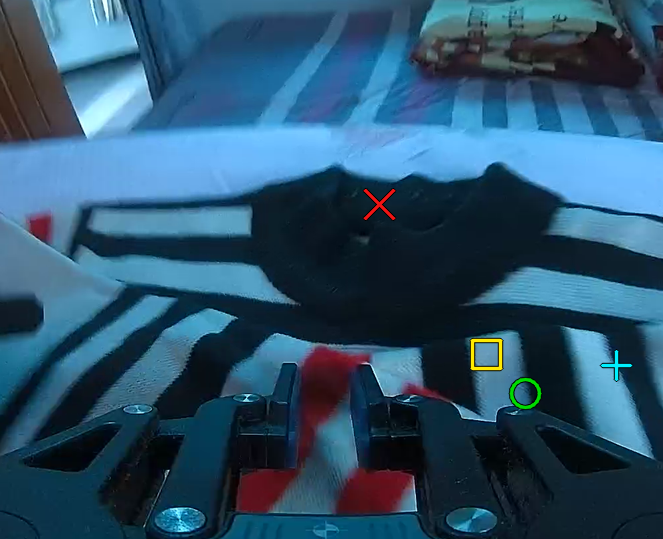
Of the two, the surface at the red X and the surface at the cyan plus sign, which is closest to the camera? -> the surface at the cyan plus sign
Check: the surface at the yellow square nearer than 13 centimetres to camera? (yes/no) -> no
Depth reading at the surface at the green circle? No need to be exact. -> 16 centimetres
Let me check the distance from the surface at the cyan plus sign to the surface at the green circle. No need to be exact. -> 4 centimetres
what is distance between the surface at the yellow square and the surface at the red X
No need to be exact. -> 11 centimetres
